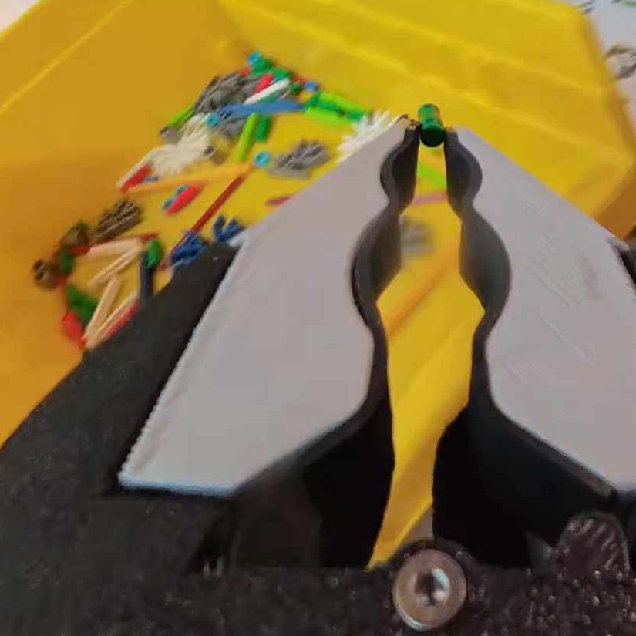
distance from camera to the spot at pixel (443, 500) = 0.200 m
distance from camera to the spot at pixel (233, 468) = 0.073 m
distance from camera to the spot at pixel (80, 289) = 0.367 m
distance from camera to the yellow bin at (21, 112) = 0.346 m
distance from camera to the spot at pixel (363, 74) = 0.280 m
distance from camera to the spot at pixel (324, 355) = 0.082 m
